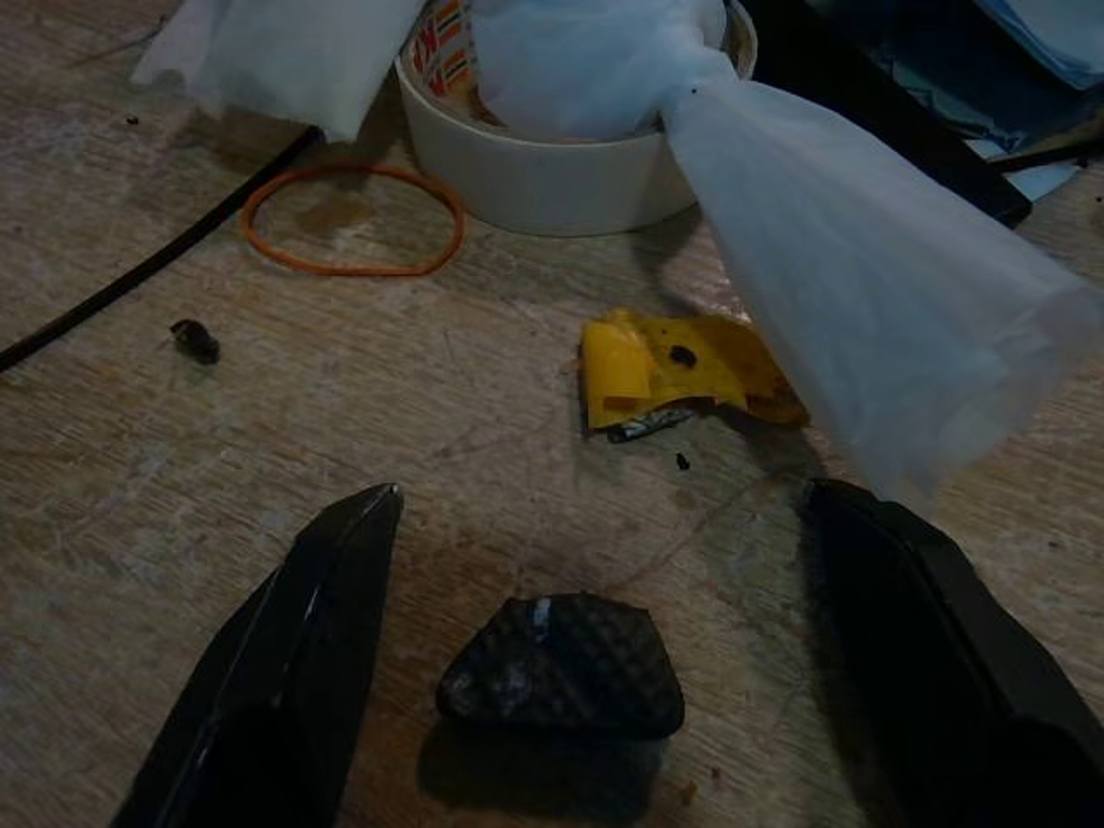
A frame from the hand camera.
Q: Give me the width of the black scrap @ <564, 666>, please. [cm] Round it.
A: The black scrap @ <564, 666> measures 2 cm across.
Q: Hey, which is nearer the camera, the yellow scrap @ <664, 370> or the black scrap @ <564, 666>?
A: Of the yellow scrap @ <664, 370> and the black scrap @ <564, 666>, the shallower in depth is the black scrap.
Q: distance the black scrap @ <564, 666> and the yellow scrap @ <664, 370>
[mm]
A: Between the black scrap @ <564, 666> and the yellow scrap @ <664, 370>, the distance is 53 mm.
